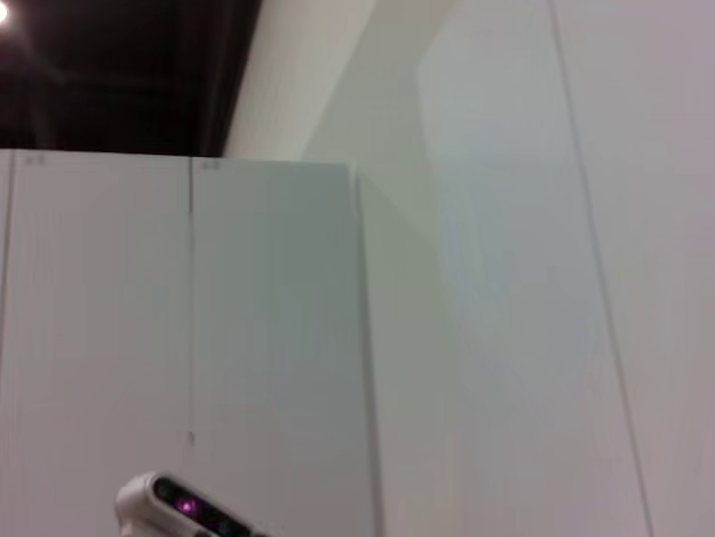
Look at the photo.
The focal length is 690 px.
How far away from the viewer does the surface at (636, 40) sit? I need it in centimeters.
65.8 centimeters.
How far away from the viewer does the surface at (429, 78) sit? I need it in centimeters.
109.3 centimeters.
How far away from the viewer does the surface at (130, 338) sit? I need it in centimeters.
135.2 centimeters.
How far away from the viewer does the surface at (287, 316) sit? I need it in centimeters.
139.2 centimeters.
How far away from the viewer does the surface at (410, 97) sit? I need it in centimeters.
116.9 centimeters.
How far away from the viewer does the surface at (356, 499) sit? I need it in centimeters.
132.7 centimeters.
